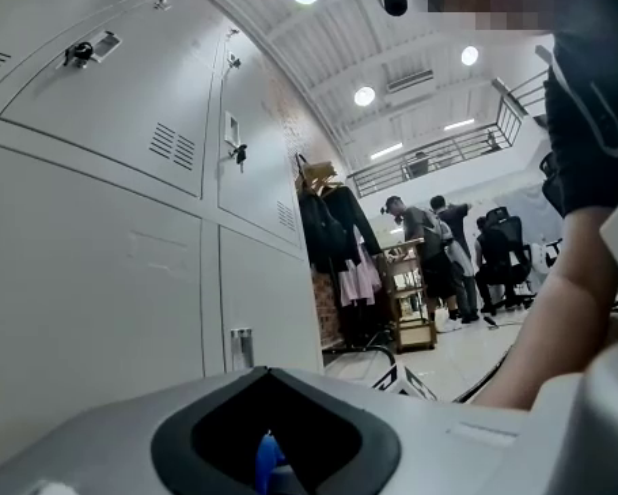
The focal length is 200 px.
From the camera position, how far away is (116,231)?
15.1 centimetres

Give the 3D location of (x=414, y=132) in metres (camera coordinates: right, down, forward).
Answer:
(2.748, -2.910, 4.829)

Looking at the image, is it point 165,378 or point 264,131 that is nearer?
point 165,378

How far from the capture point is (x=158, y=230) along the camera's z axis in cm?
19.9

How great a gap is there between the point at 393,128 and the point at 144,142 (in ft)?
19.117

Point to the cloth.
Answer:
[275, 486]

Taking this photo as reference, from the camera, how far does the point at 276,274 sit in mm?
404

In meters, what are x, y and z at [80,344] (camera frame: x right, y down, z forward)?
(-0.184, 0.077, 0.092)

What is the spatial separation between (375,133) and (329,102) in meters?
1.396

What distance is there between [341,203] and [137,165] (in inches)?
57.34

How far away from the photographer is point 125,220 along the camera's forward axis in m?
0.164

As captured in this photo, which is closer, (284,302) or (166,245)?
(166,245)

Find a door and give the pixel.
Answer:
(76, 279)

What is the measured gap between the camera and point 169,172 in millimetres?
237

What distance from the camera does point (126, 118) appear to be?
7.44 inches

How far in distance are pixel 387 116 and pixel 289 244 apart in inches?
215.57

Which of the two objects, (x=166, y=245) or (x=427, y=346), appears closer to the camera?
(x=166, y=245)

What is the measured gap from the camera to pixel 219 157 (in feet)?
1.154

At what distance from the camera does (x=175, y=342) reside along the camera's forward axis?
0.569 ft
